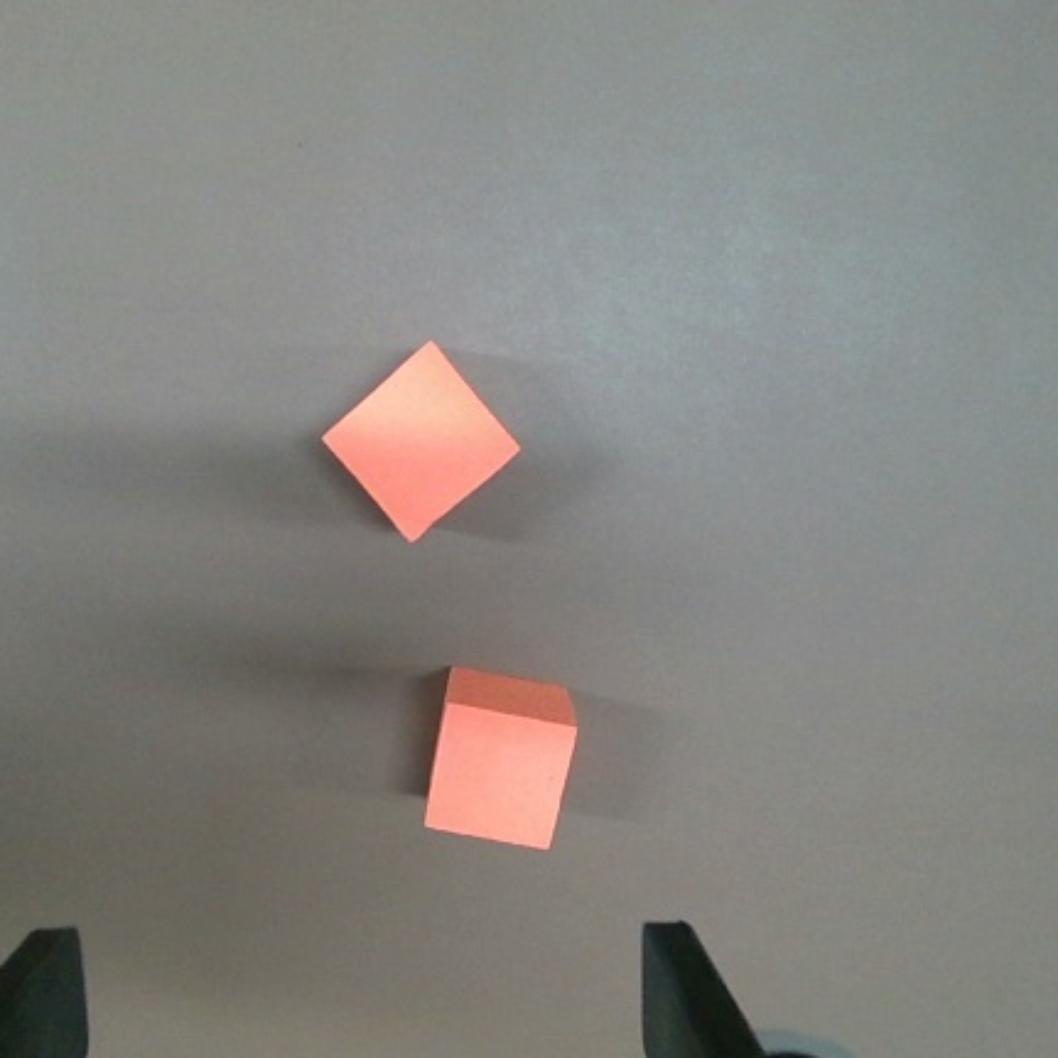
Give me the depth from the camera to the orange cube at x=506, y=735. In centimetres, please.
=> 42.4 cm, roughly.
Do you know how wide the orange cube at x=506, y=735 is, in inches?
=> My estimate is 2.3 in.
